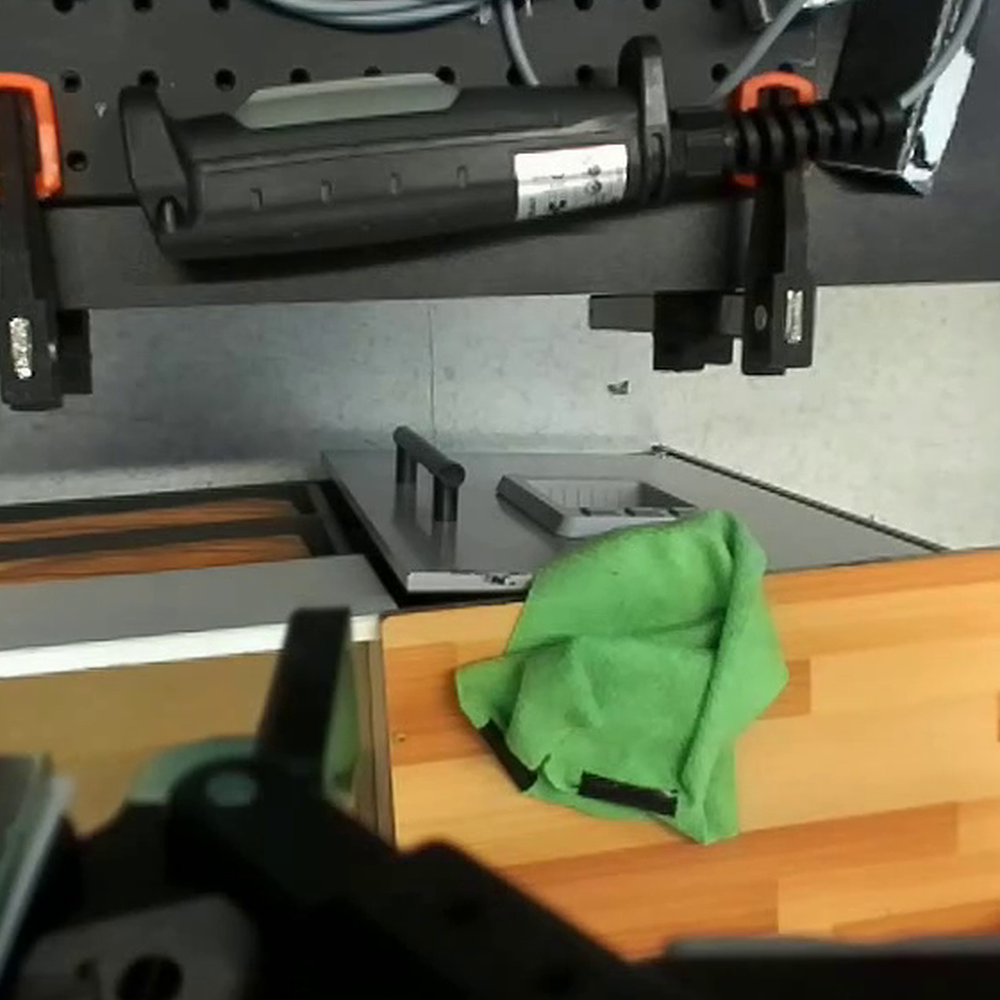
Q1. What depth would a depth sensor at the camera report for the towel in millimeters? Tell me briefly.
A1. The estimated depth of the towel from the camera is 634 mm.

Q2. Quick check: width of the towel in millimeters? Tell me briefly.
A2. The estimated width of the towel is 131 mm.

